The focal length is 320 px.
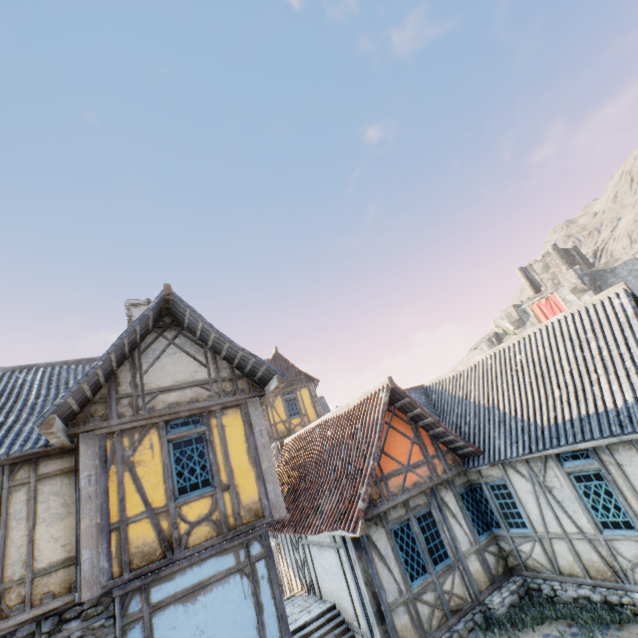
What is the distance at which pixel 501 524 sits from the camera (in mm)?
9234

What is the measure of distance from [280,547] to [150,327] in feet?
31.5

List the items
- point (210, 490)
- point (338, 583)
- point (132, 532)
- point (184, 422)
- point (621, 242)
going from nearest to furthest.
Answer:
point (132, 532) < point (210, 490) < point (184, 422) < point (338, 583) < point (621, 242)

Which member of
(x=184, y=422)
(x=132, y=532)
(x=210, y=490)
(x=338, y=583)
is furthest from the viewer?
(x=338, y=583)

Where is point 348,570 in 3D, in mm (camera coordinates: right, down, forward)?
(732, 6266, 7941)

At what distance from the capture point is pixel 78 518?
6.46 m

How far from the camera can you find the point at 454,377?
1255 centimetres

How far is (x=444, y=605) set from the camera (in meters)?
7.94

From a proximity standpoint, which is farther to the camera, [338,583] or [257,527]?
[338,583]

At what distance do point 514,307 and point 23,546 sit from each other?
46.3m

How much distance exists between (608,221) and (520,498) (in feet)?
327

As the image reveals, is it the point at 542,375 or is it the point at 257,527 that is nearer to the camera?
the point at 257,527

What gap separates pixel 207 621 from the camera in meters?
6.21

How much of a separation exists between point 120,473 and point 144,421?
44.0 inches

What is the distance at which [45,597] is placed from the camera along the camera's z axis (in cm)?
611

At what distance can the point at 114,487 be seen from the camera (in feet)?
21.9

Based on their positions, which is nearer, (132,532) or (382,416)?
(132,532)

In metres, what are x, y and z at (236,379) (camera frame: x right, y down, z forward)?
(-2.28, 1.67, 8.84)

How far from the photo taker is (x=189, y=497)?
7109 millimetres

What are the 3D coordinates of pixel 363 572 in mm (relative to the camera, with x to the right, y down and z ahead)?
(1054, 6030, 7582)

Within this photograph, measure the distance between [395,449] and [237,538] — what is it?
4557 mm

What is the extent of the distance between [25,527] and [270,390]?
18.5ft

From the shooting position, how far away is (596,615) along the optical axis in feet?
22.7
